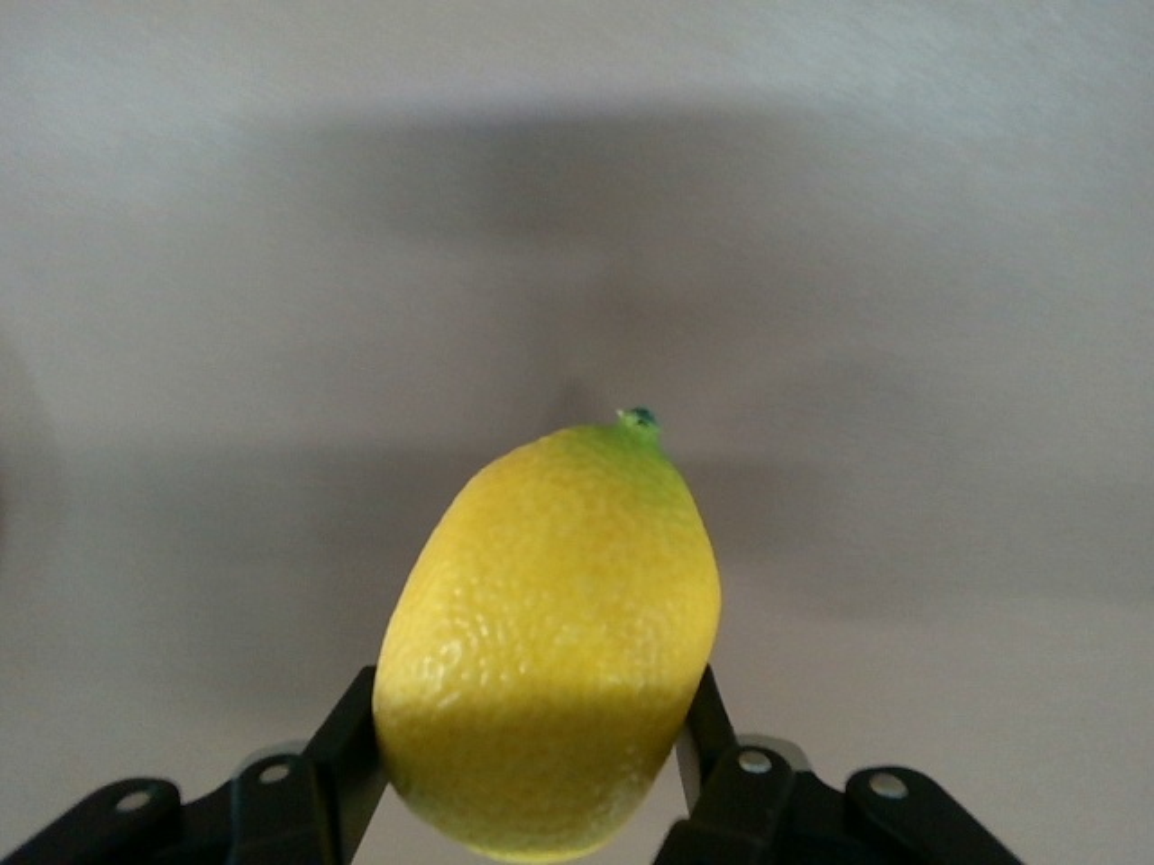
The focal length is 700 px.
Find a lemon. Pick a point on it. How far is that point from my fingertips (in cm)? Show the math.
Where the fingertips would meet: at (535, 689), depth ≈ 16.4 cm
Lemon: at (547, 647), depth ≈ 11.6 cm
Ahead = object depth − fingertip depth = 11.6 − 16.4 = -4.8 cm
Right of the fingertips ≈ 0.5 cm
Down from the fingertips ≈ -2.4 cm
Distance = √(ahead² + right² + down²) = √((-4.8)² + 0.5² + (-2.4)²) = 5.4 cm
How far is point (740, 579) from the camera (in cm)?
23.4
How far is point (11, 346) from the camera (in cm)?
26.0
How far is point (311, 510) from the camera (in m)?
0.260
